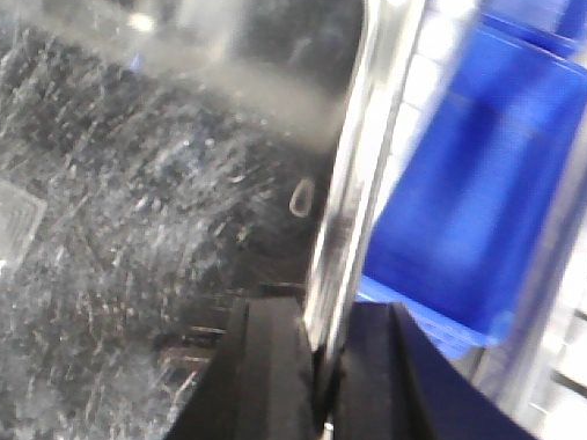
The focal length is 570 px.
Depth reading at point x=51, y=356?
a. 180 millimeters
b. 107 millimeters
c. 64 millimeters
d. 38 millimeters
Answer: a
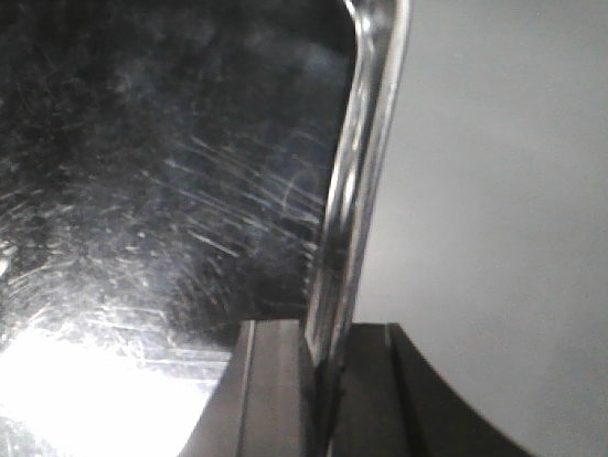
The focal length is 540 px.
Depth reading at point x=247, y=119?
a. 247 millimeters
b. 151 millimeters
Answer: b
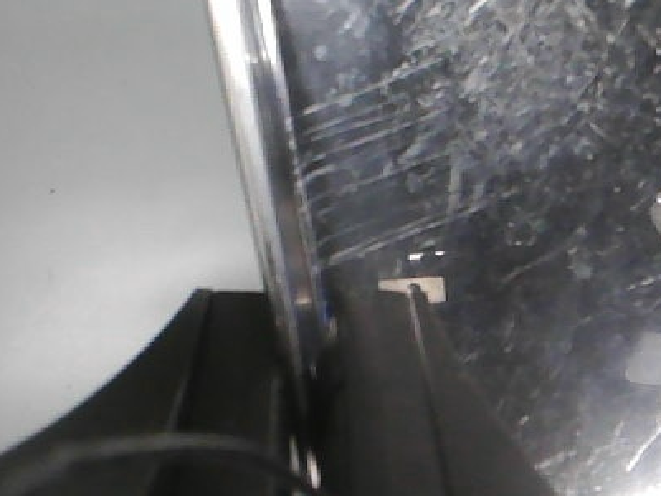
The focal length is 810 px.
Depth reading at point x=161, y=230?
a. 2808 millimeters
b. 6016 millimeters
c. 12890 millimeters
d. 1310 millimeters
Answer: d
